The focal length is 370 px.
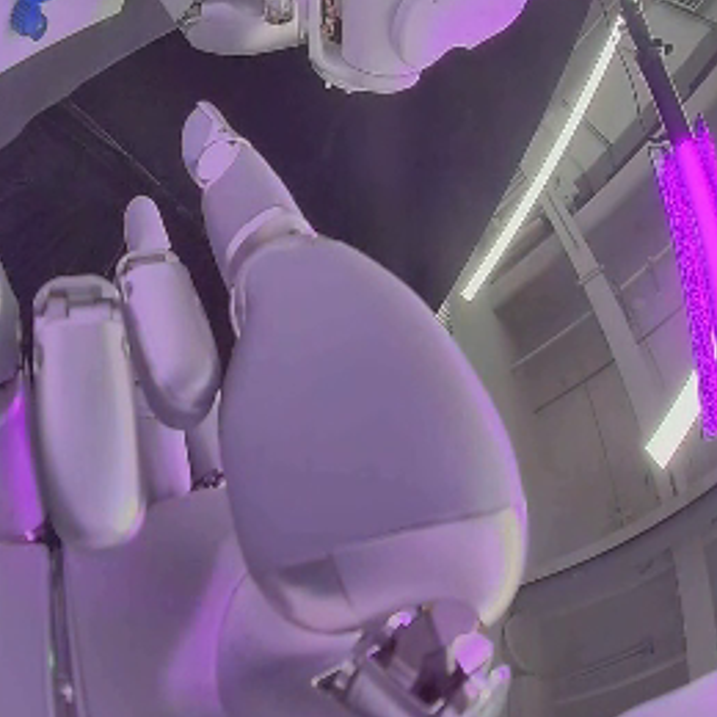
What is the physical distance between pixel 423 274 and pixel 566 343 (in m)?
1.896

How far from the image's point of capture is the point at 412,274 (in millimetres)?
1387

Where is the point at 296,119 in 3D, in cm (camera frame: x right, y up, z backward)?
(-15.9, 54.3, -95.6)

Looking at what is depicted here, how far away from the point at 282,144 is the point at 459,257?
0.777m

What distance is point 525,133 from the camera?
1238 mm

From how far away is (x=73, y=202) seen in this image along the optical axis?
0.631 m

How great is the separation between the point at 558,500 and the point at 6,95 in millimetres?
3149

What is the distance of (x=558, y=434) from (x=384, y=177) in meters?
2.343

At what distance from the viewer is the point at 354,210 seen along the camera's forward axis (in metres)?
1.187

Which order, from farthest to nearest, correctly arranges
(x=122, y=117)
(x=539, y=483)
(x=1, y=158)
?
1. (x=539, y=483)
2. (x=122, y=117)
3. (x=1, y=158)

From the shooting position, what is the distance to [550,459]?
2.713m

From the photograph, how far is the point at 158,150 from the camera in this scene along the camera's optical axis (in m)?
0.789

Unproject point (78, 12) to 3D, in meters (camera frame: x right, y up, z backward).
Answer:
(-0.223, 0.228, -0.186)

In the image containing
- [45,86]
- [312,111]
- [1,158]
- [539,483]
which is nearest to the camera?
[45,86]

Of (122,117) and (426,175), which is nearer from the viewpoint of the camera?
(122,117)

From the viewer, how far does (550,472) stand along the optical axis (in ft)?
8.792

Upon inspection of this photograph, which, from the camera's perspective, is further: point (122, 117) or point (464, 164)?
point (464, 164)

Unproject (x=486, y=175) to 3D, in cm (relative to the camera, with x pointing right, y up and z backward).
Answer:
(49.0, 50.6, -127.4)

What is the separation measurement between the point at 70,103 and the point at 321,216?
0.797 meters

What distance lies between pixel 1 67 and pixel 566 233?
3015 mm

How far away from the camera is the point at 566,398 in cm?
273.8

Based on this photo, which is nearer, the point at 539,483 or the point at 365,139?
the point at 365,139

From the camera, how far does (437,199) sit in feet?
4.135
